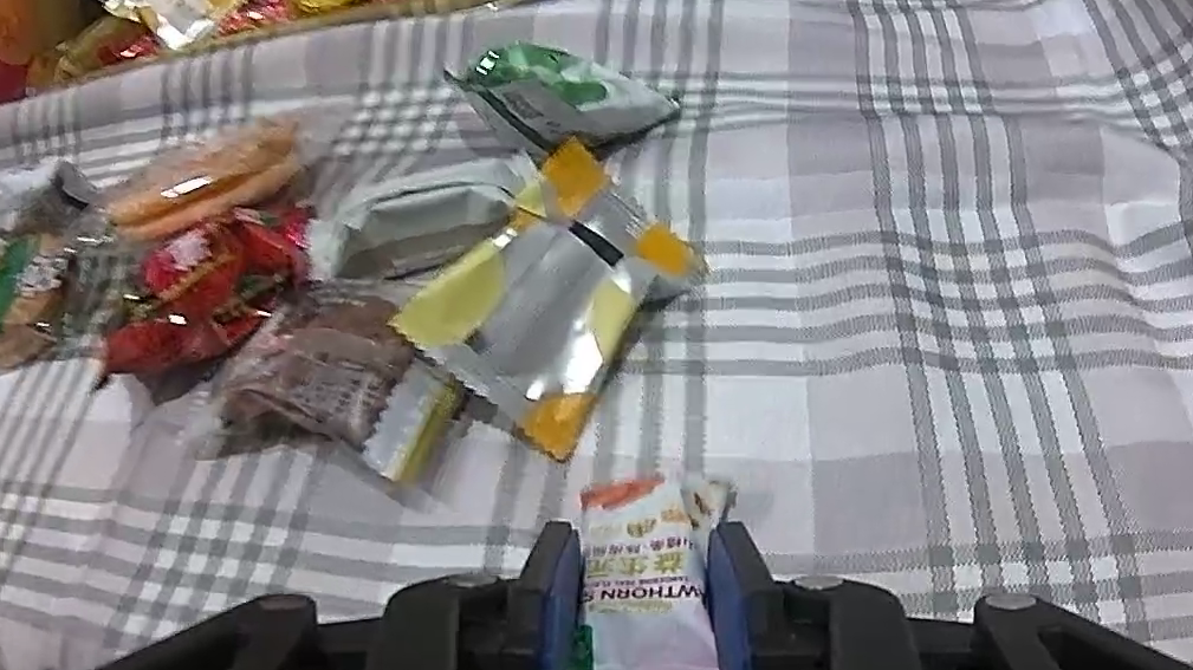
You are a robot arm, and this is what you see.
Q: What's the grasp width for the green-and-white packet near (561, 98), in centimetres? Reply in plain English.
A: Edge to edge, the green-and-white packet near (561, 98) spans 3.4 centimetres.
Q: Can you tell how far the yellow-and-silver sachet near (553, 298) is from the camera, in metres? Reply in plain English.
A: The z-distance from the camera to the yellow-and-silver sachet near (553, 298) is 0.219 metres.
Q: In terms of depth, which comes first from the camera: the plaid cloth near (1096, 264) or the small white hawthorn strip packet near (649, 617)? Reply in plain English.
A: Weighing the plaid cloth near (1096, 264) against the small white hawthorn strip packet near (649, 617) for camera distance, the nearer is the small white hawthorn strip packet.
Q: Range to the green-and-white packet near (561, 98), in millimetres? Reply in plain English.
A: Looking through the camera, the green-and-white packet near (561, 98) is about 262 millimetres away.
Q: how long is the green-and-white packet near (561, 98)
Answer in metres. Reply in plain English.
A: The real-world length of the green-and-white packet near (561, 98) comes to approximately 0.066 metres.
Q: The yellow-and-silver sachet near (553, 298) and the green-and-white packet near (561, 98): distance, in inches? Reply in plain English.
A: Going straight from the yellow-and-silver sachet near (553, 298) to the green-and-white packet near (561, 98) covers 3.0 inches.
